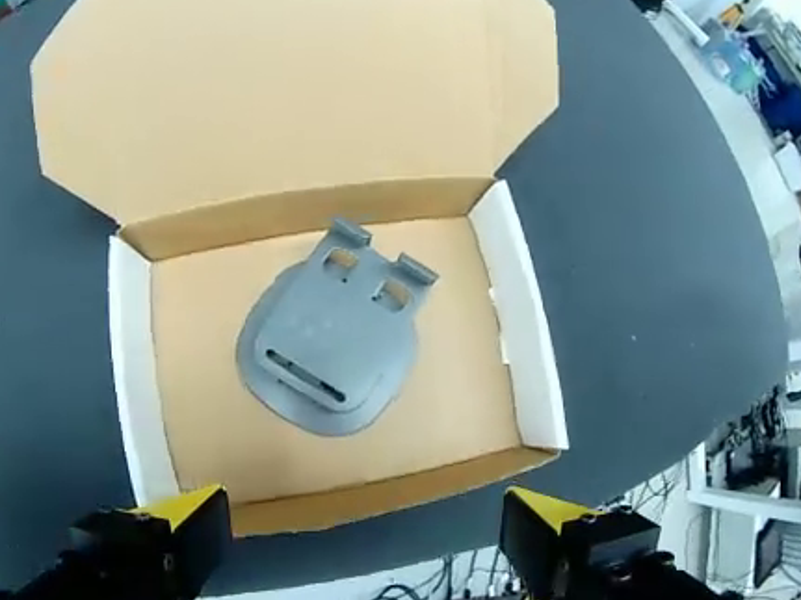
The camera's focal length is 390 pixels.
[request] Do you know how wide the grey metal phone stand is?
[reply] 8.3 cm
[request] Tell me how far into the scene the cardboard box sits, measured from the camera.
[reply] 18.5 cm
